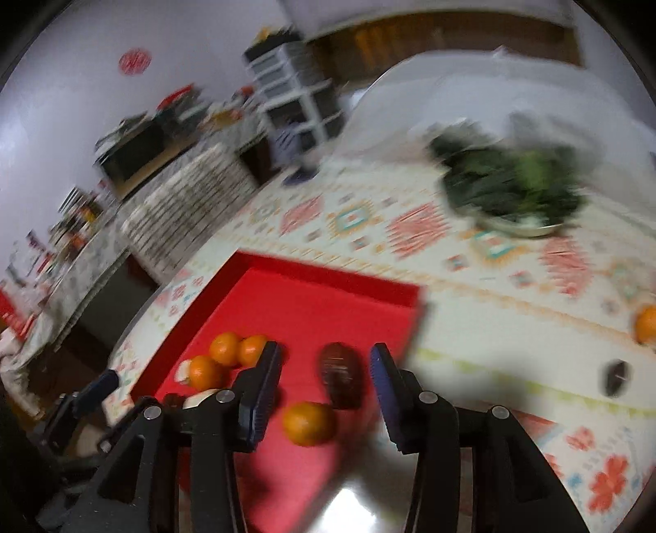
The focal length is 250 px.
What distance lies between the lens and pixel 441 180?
26.8cm

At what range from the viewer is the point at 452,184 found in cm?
25.7

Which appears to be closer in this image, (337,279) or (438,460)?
(438,460)

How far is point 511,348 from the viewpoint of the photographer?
15.1 cm

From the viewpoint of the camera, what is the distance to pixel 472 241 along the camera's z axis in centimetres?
23.2

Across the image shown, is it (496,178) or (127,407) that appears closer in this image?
(496,178)

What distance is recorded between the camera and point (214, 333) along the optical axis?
0.266 metres

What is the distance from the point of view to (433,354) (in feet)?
0.580

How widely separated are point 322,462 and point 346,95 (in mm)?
1648

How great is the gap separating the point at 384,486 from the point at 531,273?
222 mm

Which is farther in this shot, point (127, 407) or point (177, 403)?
point (127, 407)

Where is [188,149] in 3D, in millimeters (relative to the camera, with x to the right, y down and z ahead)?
(-732, -723, 1080)

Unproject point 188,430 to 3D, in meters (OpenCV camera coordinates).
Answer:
(-0.043, 0.047, 0.061)

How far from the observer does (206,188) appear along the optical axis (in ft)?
2.007

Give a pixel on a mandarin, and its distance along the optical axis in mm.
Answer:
[308,423], 143 mm

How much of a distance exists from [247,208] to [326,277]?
0.320 meters

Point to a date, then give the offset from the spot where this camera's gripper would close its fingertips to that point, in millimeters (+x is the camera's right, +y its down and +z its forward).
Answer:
(341, 375), offset (11, 26, 33)

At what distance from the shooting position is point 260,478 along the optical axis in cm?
14.6

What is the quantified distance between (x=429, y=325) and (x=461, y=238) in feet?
0.373
